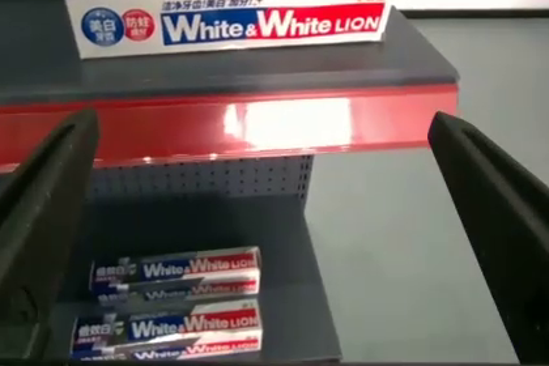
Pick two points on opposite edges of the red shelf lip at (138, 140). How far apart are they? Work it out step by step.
Actual size ≈ 4.0 cm
Endpoints: (137, 100), (140, 164)
Apparent size = √((140 - 137)² + (164 - 100)²) = 64 px
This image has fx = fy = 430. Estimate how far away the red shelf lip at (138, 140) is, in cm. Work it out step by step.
Depth = focal length × actual size / apparent size = 430 × 4.0 / 64 = 26.9 cm
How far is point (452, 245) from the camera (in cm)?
134.9
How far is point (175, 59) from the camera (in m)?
0.288
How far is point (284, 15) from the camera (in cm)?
28.9
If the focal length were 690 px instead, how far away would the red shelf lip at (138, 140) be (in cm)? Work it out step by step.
Depth = focal length × actual size / apparent size = 690 × 4.0 / 64 = 43.1 cm
